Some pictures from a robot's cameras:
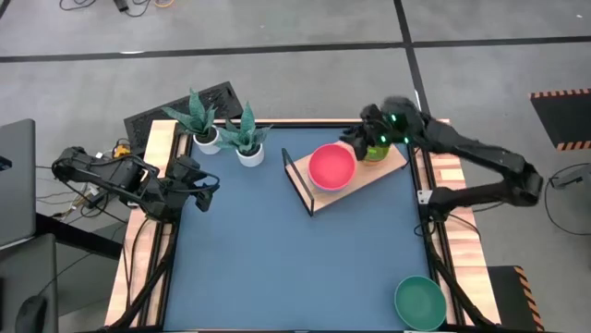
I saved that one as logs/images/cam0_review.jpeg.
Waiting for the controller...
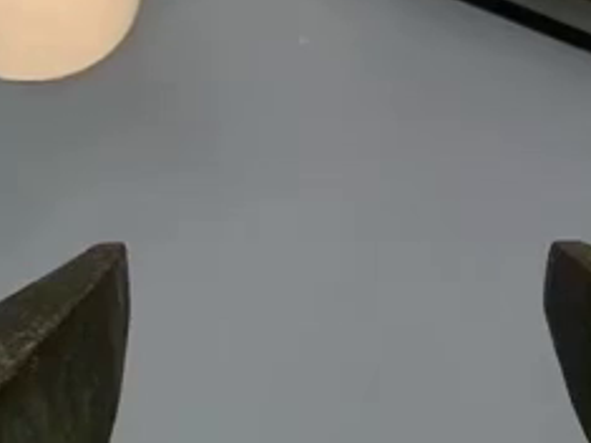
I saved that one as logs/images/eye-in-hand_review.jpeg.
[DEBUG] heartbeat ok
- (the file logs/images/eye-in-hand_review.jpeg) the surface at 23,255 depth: 309 mm.
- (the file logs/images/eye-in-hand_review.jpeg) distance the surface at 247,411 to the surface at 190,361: 28 mm.
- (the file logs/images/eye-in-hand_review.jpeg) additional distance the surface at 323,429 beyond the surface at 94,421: 222 mm.
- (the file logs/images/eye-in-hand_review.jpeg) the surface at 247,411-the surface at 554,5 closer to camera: The surface at 247,411.
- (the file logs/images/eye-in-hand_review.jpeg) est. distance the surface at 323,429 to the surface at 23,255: 130 mm.
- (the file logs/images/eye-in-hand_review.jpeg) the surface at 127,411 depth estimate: 301 mm.
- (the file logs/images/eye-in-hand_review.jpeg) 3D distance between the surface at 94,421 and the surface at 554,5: 353 mm.
